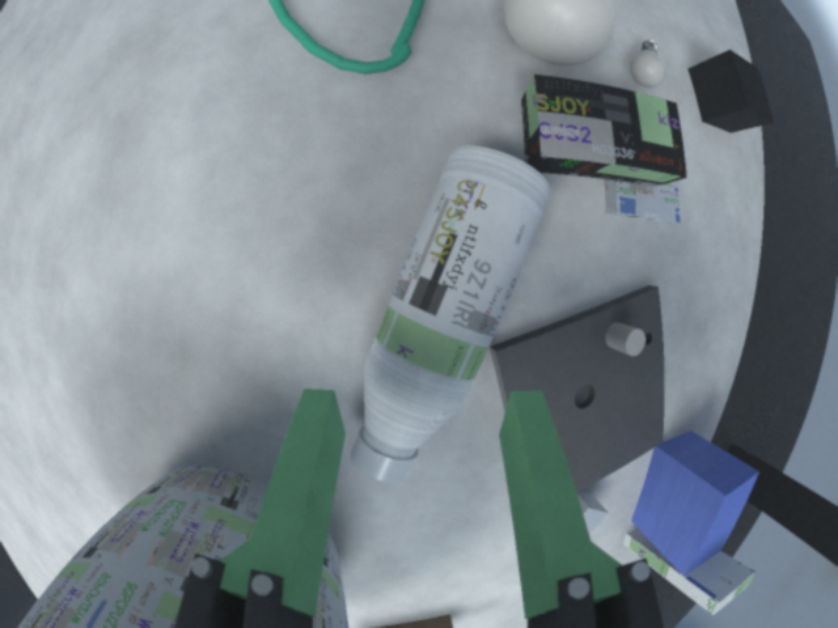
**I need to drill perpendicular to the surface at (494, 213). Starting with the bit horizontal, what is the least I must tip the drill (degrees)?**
84

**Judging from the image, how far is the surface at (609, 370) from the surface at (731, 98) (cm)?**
22

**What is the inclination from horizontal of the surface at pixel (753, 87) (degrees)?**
0

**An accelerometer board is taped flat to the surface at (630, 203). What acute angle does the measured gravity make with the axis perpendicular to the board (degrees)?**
0

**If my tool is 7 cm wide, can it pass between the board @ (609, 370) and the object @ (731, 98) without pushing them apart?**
Yes.

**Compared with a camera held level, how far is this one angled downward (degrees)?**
78

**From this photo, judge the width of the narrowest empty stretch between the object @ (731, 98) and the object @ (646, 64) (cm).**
5

